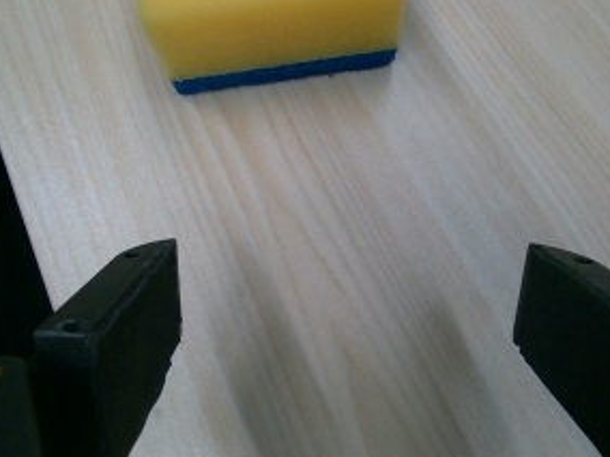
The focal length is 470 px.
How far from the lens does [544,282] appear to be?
79mm

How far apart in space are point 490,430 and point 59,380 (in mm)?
100

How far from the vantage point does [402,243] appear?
13.0cm

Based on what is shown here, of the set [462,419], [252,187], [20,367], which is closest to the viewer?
[20,367]

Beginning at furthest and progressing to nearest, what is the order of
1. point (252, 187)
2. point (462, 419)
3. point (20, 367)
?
point (252, 187), point (462, 419), point (20, 367)

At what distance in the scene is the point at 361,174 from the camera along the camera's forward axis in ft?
0.447

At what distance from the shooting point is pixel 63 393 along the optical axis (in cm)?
6.1

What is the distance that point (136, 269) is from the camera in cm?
7.8

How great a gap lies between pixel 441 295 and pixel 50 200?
0.380 ft

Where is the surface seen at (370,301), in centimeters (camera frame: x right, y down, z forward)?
(1.8, 2.0, 12.6)

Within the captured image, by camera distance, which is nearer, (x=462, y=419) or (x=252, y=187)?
(x=462, y=419)

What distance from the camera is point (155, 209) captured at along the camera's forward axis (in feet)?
0.445

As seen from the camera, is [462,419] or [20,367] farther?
[462,419]

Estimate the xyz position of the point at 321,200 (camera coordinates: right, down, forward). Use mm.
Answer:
(5, -8, 134)

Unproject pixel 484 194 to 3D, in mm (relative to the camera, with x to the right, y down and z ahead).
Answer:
(51, -10, 133)

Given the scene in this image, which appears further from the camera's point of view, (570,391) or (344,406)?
(344,406)

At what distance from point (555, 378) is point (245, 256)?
3.16 inches

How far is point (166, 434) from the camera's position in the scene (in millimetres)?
118

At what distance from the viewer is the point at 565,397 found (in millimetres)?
77

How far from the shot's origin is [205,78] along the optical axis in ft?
0.456

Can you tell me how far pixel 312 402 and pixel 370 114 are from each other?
0.084 m

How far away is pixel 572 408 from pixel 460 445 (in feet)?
0.152

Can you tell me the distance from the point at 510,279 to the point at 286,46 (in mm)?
89
